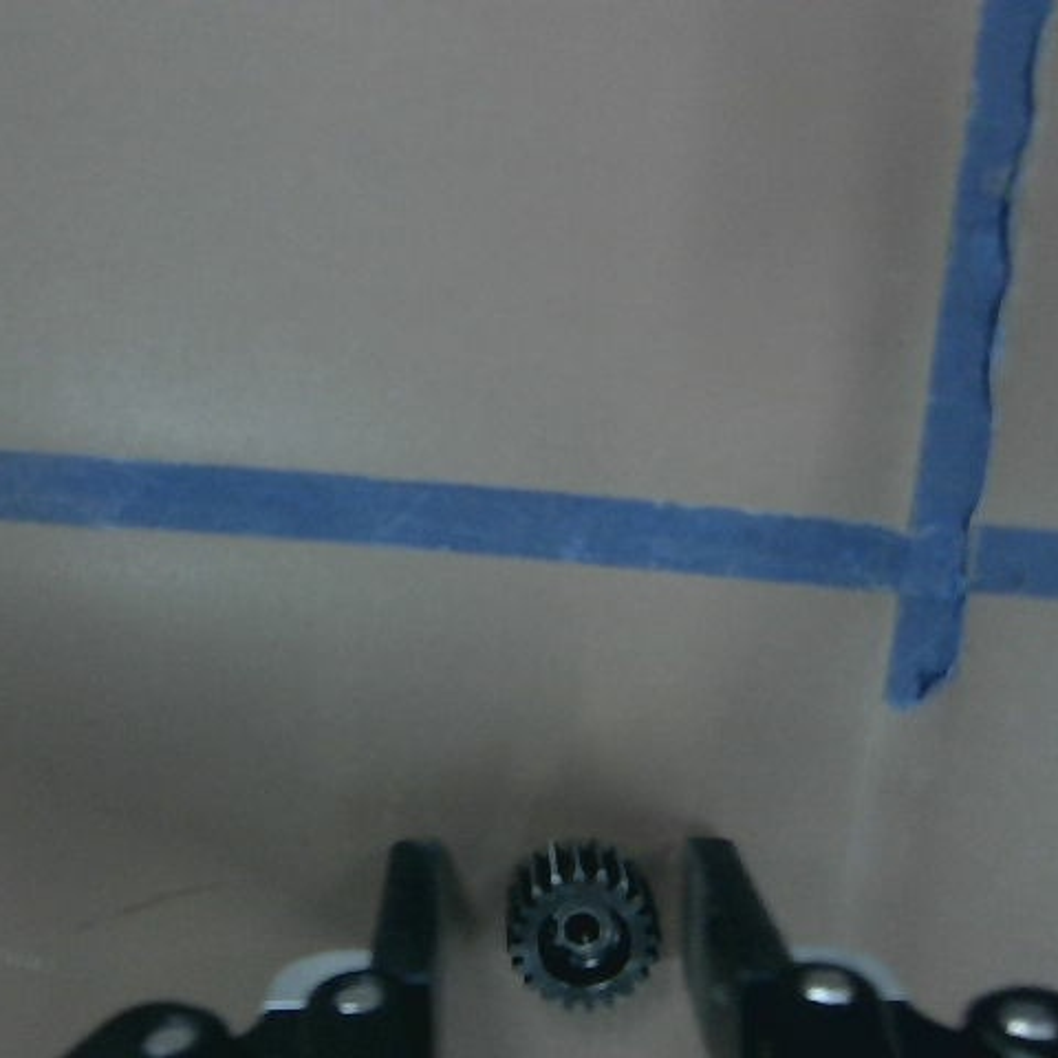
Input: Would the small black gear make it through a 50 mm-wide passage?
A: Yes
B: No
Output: A
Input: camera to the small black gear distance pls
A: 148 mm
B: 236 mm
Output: A
